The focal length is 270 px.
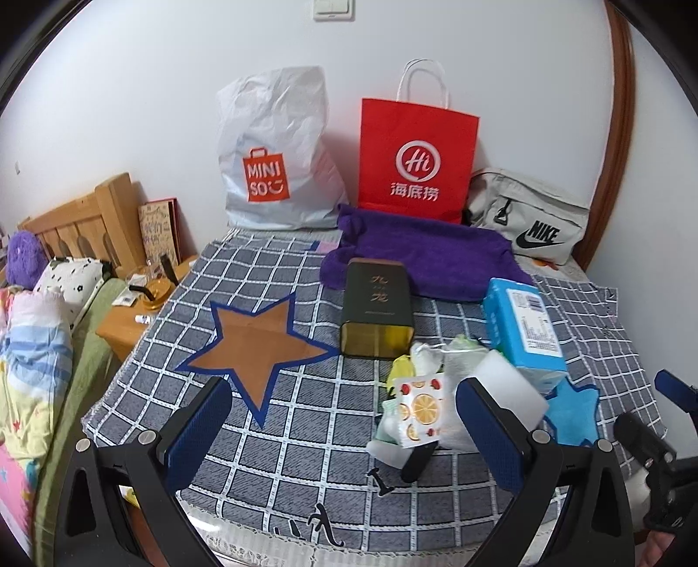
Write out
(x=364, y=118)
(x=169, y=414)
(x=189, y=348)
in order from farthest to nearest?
1. (x=364, y=118)
2. (x=189, y=348)
3. (x=169, y=414)

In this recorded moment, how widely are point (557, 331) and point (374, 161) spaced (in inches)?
18.00

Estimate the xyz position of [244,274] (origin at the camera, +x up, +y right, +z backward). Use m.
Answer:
(0.048, -0.166, -0.425)

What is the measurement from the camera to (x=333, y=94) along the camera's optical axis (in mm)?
467

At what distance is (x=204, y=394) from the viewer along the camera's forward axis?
8.7 cm

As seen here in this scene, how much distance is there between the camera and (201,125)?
0.514m

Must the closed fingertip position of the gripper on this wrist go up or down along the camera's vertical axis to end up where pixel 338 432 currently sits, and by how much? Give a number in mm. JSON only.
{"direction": "down", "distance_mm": 94}

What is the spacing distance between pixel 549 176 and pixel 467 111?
29.4 centimetres

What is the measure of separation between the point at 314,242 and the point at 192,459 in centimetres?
46.1

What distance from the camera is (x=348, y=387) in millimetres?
287

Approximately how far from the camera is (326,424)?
0.819 ft

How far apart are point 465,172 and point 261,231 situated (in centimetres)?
43.6

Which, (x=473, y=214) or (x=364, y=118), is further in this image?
(x=473, y=214)

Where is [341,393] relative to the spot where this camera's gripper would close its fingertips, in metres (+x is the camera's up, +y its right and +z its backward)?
(-0.063, -0.003, -0.149)

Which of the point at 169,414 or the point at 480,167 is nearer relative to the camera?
the point at 169,414

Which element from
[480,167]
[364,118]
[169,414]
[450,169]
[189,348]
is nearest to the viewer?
[169,414]

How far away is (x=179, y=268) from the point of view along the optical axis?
0.725 meters

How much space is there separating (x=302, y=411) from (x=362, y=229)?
0.382m

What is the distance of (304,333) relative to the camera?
0.338 metres

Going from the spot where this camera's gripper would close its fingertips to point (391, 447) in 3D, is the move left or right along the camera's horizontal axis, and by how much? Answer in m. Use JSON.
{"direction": "right", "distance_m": 0.044}

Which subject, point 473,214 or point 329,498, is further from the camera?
point 473,214

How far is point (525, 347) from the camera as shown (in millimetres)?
258

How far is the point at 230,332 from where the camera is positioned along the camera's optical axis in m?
0.330

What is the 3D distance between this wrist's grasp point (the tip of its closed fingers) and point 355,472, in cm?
14.9

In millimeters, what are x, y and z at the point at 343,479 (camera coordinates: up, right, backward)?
(-162, -1, -209)

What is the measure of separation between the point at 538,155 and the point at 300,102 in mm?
591

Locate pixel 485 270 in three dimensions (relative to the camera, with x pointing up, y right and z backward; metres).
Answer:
(0.063, 0.267, -0.457)
